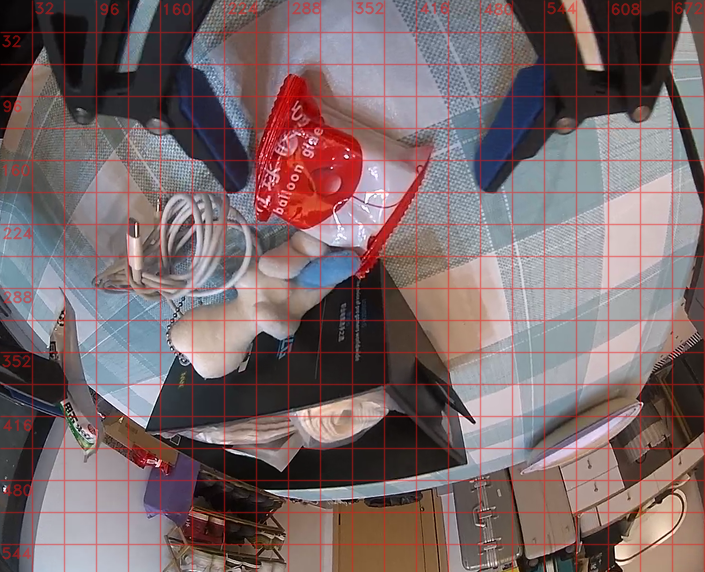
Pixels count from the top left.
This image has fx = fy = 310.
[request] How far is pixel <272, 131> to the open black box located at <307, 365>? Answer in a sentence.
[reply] The straight-line distance between pixel <272, 131> and the open black box located at <307, 365> is 9.3 cm.
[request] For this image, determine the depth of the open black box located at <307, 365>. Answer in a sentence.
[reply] The distance between the lens and the open black box located at <307, 365> is 12.1 cm.
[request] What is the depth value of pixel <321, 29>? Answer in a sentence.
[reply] The estimated depth of pixel <321, 29> from the camera is 8.7 cm.
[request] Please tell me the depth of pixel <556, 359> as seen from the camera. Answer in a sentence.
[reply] The distance between the lens and pixel <556, 359> is 21.1 cm.
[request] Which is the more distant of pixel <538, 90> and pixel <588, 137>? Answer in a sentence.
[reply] Between pixel <588, 137> and pixel <538, 90>, the one that lies farther from the camera is pixel <588, 137>.
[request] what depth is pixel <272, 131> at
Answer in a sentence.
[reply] Relative to the camera, pixel <272, 131> sits at a depth of 9.9 cm.
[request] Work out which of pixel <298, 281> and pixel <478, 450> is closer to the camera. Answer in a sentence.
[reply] Of pixel <298, 281> and pixel <478, 450>, nearest the camera position is pixel <298, 281>.
